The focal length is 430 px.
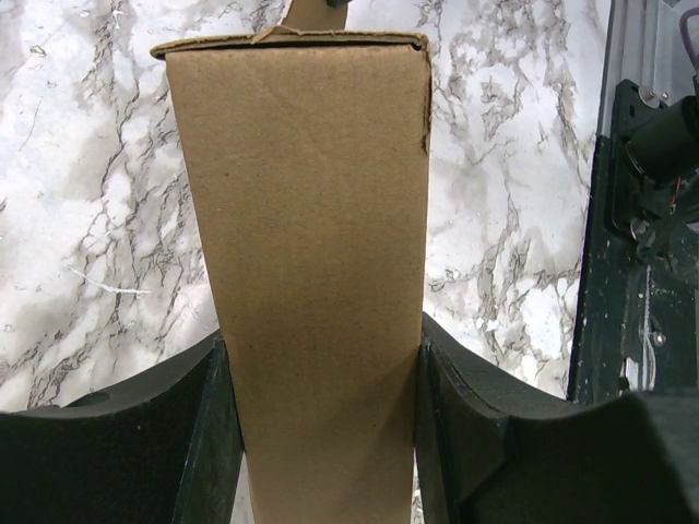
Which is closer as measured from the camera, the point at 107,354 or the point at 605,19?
the point at 107,354

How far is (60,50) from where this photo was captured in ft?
0.860

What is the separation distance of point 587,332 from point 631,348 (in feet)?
0.154

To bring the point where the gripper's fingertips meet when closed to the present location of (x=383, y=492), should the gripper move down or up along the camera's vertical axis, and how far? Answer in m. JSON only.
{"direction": "down", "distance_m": 0.049}

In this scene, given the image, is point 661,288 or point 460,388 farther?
point 661,288

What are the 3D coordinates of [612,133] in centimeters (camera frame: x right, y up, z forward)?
(26.3, 13.6, 43.1)

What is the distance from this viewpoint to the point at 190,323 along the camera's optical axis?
24.0 cm

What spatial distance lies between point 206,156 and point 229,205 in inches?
0.42

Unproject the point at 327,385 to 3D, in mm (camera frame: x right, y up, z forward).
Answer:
(-7, -30, 110)

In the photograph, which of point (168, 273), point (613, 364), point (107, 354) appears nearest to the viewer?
point (107, 354)

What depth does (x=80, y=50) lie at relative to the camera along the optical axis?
0.876ft

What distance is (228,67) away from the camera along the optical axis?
0.078 m

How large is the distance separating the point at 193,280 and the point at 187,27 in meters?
0.185

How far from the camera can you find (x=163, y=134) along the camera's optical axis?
268 millimetres

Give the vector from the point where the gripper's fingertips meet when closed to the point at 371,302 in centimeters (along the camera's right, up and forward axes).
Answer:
(1.2, 1.0, -4.8)

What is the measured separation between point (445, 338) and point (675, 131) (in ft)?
1.284

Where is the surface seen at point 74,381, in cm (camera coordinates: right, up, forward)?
(-14.0, -5.7, 21.3)

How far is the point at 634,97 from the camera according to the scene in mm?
452

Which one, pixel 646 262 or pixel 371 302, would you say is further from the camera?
pixel 646 262

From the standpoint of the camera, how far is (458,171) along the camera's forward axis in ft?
1.132

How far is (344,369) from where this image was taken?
0.356 ft

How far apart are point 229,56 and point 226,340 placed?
0.205 feet

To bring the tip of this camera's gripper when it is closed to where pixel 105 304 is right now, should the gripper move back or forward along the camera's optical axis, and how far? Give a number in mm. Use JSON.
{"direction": "forward", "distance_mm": 79}

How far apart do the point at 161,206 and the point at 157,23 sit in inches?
5.46

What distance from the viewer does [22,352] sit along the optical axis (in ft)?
0.686

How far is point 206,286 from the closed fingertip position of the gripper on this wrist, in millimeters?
127

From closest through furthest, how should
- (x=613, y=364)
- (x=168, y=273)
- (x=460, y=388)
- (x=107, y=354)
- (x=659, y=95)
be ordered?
1. (x=460, y=388)
2. (x=107, y=354)
3. (x=168, y=273)
4. (x=613, y=364)
5. (x=659, y=95)
